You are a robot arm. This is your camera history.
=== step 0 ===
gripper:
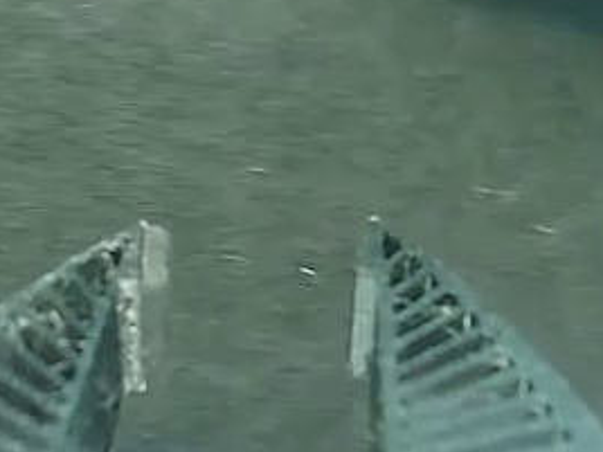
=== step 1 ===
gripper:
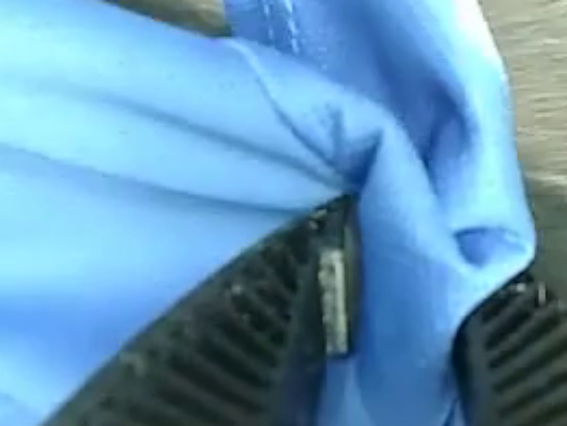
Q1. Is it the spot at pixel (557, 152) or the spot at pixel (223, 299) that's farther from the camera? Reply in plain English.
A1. I think the spot at pixel (557, 152).

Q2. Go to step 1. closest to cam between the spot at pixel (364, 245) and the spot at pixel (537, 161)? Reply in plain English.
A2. The spot at pixel (364, 245).

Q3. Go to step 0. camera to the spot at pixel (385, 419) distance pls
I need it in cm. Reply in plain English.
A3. It's about 10.3 cm away.

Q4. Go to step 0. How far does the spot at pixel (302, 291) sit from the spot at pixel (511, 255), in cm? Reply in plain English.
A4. Roughly 4.4 cm.

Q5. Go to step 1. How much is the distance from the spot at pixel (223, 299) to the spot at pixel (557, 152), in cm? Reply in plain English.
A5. Best guess: 9.8 cm.

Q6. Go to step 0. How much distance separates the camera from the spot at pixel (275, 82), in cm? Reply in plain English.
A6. 20.2 cm, roughly.

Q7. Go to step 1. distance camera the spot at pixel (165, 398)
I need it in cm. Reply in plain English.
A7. Roughly 10.2 cm from the viewpoint.

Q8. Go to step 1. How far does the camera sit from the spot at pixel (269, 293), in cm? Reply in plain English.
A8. 12.2 cm, roughly.

